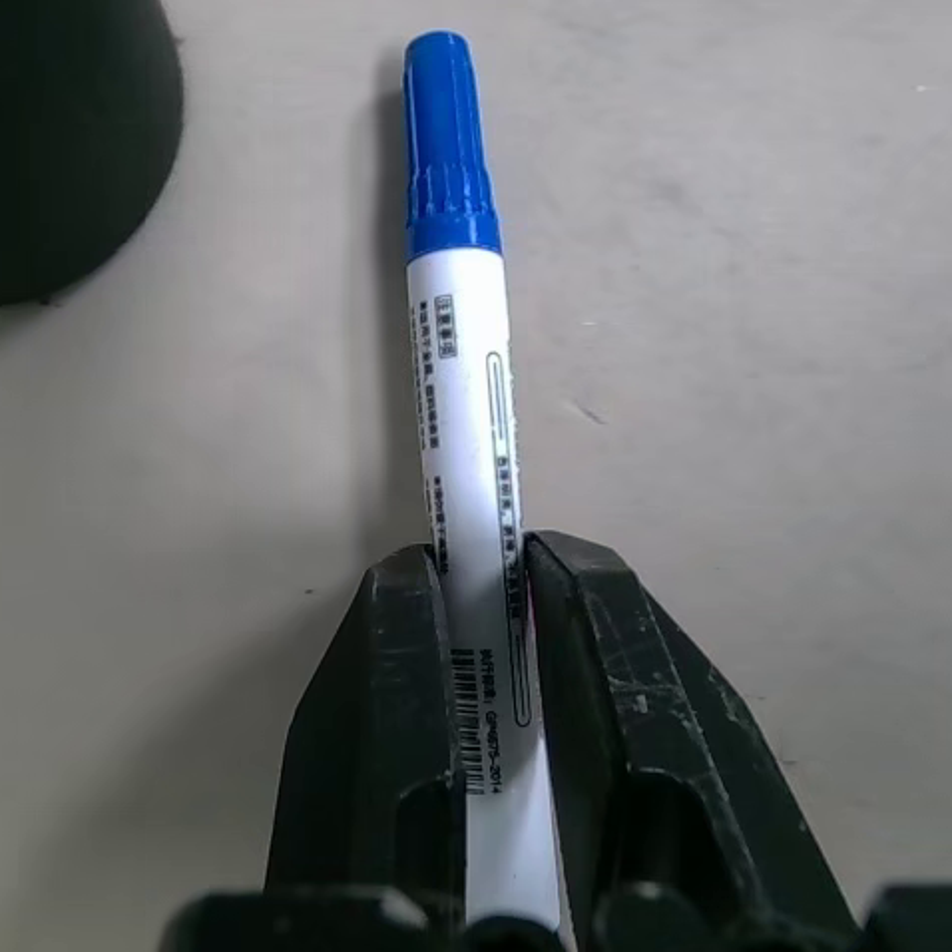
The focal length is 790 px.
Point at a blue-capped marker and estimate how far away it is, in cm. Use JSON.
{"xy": [461, 325], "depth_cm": 10.0}
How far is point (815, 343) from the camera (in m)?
0.108
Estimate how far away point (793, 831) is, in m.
0.059
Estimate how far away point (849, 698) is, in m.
0.106
